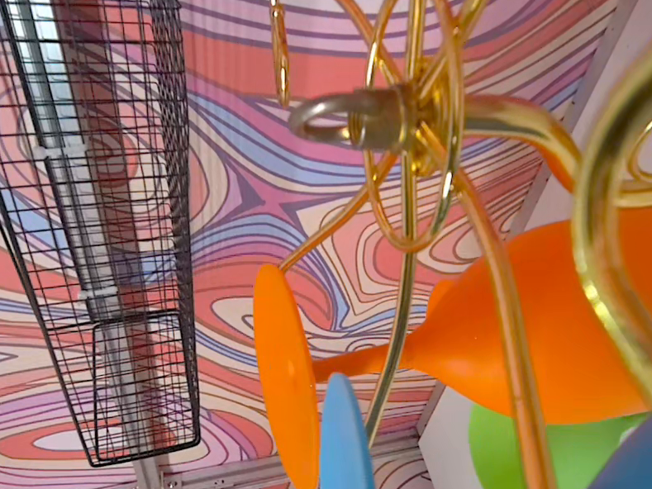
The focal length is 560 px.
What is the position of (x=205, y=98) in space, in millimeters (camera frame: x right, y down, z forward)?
(-100, -109, 496)

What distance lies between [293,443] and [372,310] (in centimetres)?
54.6

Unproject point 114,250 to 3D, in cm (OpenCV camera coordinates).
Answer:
(-20.5, 1.0, 55.9)

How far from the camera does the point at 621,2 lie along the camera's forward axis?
50.3 centimetres

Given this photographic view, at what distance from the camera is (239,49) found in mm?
474

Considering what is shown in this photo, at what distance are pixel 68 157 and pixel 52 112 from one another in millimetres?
35

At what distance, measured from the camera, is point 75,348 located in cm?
65.0

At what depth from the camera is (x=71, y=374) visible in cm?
67.4

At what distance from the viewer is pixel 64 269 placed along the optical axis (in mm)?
573

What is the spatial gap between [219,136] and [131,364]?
272 mm

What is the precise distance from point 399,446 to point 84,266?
2.197ft

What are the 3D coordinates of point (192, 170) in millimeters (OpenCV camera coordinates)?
(-122, -59, 538)

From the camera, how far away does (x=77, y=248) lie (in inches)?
19.53

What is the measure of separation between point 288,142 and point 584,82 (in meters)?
0.29

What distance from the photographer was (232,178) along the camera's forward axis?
0.55 metres

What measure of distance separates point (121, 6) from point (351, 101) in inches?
14.26

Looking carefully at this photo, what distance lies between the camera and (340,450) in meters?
0.10

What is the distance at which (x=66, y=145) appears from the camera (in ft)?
1.43
